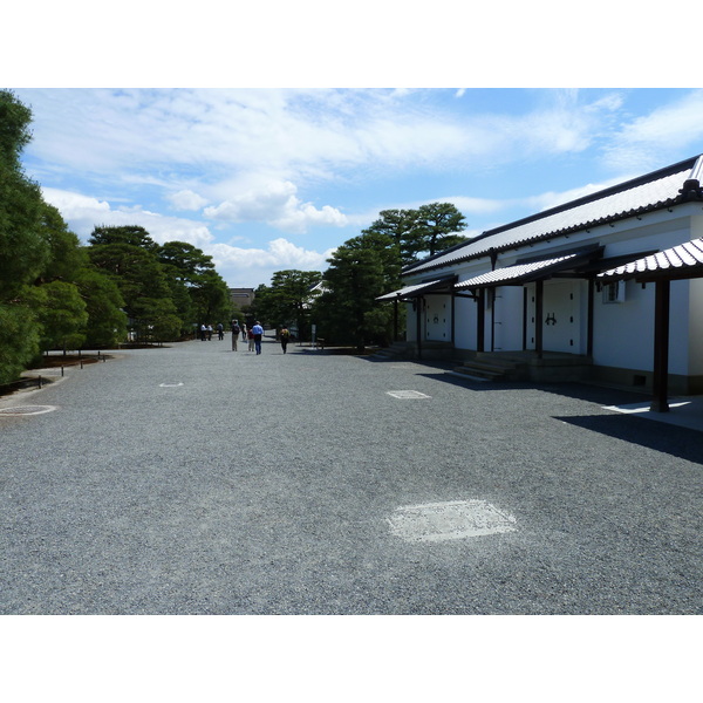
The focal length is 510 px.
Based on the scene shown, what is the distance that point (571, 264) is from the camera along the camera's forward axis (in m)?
12.0

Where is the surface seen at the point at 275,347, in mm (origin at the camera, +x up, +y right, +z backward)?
(242, -4459, -30375)

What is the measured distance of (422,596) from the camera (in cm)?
290

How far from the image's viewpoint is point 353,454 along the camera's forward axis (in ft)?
19.7

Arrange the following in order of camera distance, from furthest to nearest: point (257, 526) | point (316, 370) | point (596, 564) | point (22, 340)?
point (316, 370) > point (22, 340) > point (257, 526) > point (596, 564)

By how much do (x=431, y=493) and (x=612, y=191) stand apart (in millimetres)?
14848

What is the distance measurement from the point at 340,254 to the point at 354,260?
0.70 metres

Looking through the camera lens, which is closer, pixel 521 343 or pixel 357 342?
pixel 521 343

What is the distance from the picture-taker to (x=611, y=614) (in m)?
2.72

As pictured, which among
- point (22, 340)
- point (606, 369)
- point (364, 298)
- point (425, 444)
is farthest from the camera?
point (364, 298)

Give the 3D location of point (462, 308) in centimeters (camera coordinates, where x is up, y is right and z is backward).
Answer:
(170, 440, -2045)

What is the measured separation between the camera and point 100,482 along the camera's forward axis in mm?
5027

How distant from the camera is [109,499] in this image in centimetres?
453

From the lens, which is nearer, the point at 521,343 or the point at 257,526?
the point at 257,526

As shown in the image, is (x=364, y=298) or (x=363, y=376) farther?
(x=364, y=298)

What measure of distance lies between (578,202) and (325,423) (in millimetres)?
14099

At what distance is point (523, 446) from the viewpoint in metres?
6.25

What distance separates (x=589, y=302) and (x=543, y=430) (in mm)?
6909

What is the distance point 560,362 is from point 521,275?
7.83 feet

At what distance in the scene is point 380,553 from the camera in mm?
3449

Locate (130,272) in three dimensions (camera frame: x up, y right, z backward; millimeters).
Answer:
(4935, -13782, -32125)

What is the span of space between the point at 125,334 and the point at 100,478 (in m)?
17.5

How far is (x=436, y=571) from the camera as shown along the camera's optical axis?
322 cm
